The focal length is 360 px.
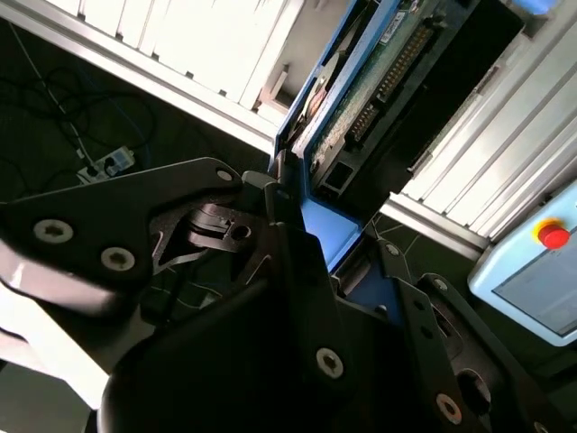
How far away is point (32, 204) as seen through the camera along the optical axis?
0.228 feet

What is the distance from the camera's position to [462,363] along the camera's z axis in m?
0.104

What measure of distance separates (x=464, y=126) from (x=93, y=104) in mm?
1254

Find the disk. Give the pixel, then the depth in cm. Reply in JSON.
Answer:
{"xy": [383, 78], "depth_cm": 11.6}

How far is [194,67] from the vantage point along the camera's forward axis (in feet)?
1.267

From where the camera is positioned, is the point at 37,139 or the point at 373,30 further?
the point at 37,139

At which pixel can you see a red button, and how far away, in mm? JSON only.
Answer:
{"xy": [552, 237], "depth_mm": 422}

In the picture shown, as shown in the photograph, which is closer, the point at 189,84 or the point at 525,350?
the point at 189,84

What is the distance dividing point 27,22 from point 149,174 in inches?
15.75

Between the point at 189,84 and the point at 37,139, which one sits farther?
the point at 37,139

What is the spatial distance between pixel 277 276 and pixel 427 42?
0.084 metres

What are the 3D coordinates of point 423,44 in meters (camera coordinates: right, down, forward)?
(0.042, -0.052, 0.108)

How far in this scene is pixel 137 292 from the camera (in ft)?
0.219

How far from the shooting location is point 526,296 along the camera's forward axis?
49.3 cm

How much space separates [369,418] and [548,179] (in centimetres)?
49.5

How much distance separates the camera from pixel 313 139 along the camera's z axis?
0.526ft

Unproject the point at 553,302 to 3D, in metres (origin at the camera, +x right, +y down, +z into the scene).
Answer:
(0.375, 0.124, 0.497)

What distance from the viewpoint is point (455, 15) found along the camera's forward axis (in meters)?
0.103

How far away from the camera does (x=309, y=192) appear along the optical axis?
13.4 centimetres
